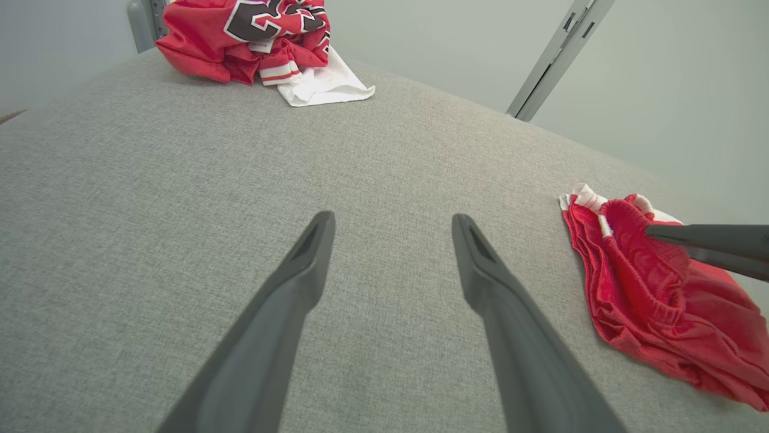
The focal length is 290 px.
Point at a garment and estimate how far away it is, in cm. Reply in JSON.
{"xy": [214, 26], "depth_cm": 24.8}
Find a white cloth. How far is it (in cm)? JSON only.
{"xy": [329, 85], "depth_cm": 32.8}
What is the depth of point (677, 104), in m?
0.695
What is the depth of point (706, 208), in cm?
43.8
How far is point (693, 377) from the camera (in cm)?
20.5
